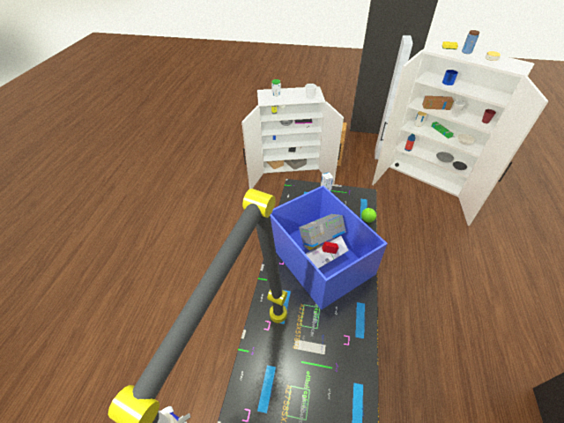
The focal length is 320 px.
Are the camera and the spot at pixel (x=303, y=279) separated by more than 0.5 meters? Yes
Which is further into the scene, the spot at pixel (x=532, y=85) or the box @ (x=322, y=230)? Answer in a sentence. Comparing the spot at pixel (x=532, y=85) with the box @ (x=322, y=230), the object at greater depth is the spot at pixel (x=532, y=85).
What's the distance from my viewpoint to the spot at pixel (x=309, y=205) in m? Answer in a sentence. From the viewpoint of this photo, the spot at pixel (x=309, y=205) is 1.50 meters away.
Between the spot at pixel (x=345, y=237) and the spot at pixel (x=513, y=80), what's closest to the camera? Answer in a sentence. Of the spot at pixel (x=345, y=237) and the spot at pixel (x=513, y=80), the camera is closer to the spot at pixel (x=345, y=237).
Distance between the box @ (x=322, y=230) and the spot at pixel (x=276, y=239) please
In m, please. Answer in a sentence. The spot at pixel (x=276, y=239) lies at a distance from the box @ (x=322, y=230) of about 0.21 meters.
